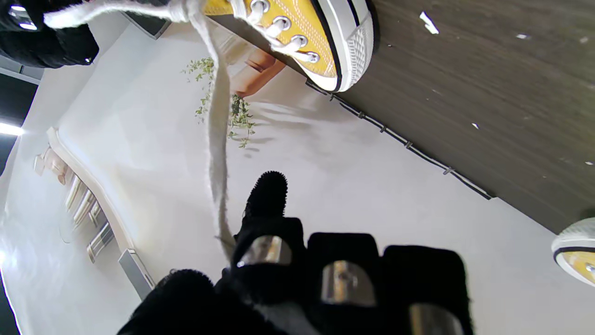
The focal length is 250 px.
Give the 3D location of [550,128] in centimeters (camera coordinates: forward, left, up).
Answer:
(14.4, -15.2, 3.1)

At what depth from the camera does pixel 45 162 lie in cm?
69.3

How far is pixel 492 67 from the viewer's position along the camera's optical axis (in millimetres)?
133

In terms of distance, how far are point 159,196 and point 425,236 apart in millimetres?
525

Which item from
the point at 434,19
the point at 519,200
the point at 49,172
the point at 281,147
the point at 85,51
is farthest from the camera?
the point at 49,172

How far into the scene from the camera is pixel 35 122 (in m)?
0.724

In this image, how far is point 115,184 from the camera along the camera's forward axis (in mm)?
605

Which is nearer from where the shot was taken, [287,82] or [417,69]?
[417,69]

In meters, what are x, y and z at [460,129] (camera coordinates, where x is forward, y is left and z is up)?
(0.233, -0.160, 0.047)

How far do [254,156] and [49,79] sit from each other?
690 millimetres

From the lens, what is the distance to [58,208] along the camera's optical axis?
0.656 m

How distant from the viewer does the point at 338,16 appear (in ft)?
0.484

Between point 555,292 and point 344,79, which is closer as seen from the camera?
point 344,79

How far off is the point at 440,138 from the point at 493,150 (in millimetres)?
68

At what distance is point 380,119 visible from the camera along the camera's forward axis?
0.404m

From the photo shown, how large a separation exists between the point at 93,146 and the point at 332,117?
60.7 cm

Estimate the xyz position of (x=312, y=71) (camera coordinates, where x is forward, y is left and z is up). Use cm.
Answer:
(20.1, -1.9, 8.6)

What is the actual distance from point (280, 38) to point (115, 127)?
0.635 m

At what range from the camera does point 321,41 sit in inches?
6.40

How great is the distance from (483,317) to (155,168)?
658mm

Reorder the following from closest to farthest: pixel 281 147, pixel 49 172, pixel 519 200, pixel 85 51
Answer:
pixel 85 51, pixel 519 200, pixel 281 147, pixel 49 172

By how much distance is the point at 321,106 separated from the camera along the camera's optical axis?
0.488 m

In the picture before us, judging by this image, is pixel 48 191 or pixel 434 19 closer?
pixel 434 19
